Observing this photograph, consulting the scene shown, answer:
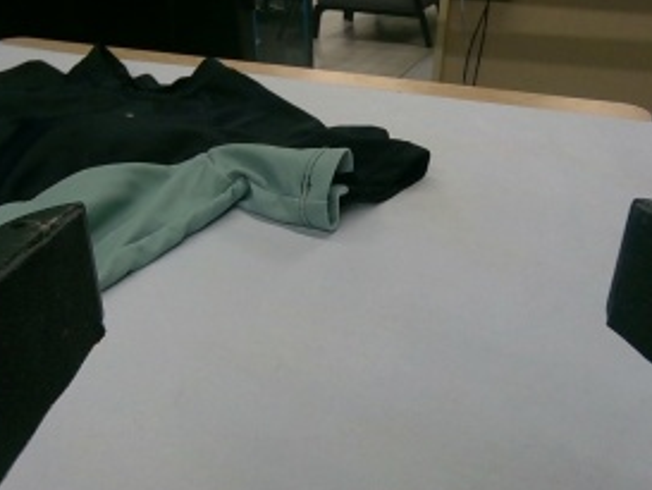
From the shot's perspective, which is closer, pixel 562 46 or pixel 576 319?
pixel 576 319

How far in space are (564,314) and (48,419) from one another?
193 millimetres

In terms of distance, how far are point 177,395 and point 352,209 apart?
140 millimetres

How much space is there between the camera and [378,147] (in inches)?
11.86

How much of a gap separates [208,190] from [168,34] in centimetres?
133.7

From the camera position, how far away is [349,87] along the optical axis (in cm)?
45.1

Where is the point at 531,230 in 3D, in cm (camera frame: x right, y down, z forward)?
(10.2, -0.7, 25.9)

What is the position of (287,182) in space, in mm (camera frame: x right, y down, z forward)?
(-20, -32, 264)

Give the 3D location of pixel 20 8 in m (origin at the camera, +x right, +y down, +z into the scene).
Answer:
(-0.632, -0.489, 1.038)

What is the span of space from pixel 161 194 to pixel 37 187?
72 mm

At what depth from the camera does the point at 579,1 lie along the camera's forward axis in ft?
4.316

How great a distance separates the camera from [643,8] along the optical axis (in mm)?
1263

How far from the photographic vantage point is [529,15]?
1.383m

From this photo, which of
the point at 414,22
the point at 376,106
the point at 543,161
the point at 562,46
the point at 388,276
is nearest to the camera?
the point at 388,276

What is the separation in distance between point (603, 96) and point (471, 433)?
149.4 cm

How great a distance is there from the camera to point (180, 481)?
0.501ft

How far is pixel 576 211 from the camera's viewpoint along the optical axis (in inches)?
10.73

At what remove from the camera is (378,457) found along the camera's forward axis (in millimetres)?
158

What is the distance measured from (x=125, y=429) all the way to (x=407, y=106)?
0.323 meters

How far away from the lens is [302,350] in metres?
0.195

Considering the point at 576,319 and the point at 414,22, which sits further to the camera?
the point at 414,22

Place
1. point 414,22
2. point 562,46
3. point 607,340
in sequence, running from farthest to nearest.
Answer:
point 414,22 > point 562,46 > point 607,340
